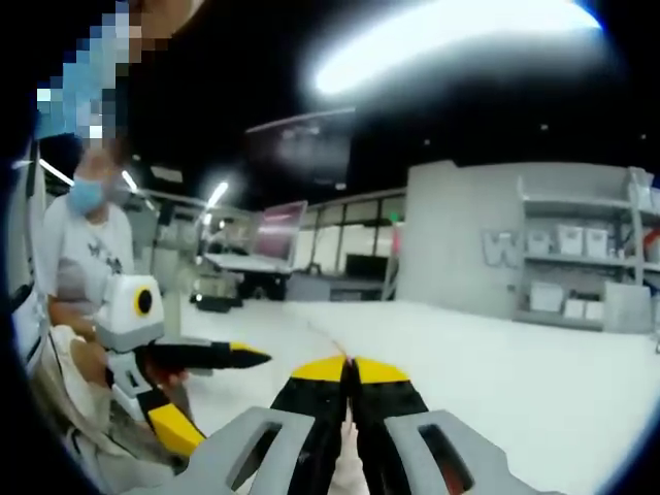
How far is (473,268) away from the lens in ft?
7.444

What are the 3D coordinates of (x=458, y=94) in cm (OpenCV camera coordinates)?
(130.5, -181.3, 172.1)

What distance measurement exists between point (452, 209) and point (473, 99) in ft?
4.897

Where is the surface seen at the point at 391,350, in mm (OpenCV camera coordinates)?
(111, 220, 462)

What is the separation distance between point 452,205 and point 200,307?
9.574 feet

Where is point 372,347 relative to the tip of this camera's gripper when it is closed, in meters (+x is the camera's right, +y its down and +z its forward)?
(0.058, 0.158, 0.343)

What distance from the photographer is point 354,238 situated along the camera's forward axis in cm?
434.8

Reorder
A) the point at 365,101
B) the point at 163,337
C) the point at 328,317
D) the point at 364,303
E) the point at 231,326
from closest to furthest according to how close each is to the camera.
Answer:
the point at 163,337
the point at 231,326
the point at 328,317
the point at 364,303
the point at 365,101

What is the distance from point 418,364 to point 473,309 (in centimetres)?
229.8

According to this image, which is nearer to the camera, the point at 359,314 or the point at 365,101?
the point at 359,314

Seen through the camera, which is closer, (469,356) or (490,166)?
(469,356)

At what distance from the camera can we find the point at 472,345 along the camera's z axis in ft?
1.621

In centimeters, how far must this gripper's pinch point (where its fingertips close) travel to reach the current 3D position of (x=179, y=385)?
23.3

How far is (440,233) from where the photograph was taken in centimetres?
266.1

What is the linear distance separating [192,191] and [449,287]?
547.0cm

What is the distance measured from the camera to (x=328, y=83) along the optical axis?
1.572 m

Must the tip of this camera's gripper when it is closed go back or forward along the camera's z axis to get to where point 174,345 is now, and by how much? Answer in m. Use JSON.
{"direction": "forward", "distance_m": 0.047}

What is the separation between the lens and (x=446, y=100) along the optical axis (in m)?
1.879

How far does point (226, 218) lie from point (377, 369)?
17.809 feet

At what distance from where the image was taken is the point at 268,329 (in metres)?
0.478

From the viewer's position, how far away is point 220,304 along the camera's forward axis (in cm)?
52.2

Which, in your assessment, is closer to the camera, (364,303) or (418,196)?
(364,303)

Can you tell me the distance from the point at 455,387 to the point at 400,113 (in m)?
2.894

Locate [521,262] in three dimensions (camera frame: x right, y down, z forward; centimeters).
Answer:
(197.3, 8.7, 183.2)

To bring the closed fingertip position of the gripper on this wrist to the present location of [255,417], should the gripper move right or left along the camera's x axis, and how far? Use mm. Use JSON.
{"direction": "left", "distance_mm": 38}

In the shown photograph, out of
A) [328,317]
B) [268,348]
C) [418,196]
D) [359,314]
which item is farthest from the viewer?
[418,196]

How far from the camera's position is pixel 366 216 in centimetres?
424.1
